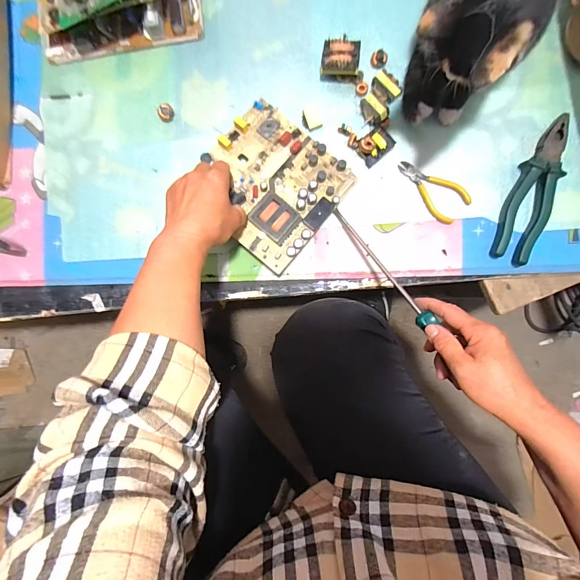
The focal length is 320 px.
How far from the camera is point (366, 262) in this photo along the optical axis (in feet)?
1.50

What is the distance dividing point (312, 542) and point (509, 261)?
418 mm

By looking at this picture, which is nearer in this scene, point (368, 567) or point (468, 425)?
point (368, 567)

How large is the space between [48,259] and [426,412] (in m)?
0.56

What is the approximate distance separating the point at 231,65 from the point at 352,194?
0.26 meters

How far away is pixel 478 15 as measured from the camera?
26.1cm

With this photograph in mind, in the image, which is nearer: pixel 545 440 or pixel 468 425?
pixel 545 440

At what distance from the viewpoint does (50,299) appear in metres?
0.49

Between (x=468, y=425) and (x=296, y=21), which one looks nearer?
(x=296, y=21)

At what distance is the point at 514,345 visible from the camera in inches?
29.10

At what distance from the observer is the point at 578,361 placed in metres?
0.70

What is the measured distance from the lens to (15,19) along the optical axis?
1.637 ft

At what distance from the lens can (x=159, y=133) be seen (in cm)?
48.2

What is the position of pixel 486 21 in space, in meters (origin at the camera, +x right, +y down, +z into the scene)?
(0.158, -0.216, 0.258)

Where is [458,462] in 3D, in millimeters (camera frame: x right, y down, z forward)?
(163, 166, 310)

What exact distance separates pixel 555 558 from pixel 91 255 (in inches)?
22.99

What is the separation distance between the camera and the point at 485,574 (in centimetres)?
19.2

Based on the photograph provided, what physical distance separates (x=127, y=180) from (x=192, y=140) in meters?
0.11

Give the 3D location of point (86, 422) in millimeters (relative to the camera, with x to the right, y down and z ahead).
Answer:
(-137, 89, 216)

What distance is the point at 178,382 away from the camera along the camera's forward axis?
25.4cm

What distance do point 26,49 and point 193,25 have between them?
0.902 feet

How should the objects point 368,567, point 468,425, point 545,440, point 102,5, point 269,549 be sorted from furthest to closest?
point 468,425
point 102,5
point 545,440
point 269,549
point 368,567

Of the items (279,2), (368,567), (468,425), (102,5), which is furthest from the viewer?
(468,425)
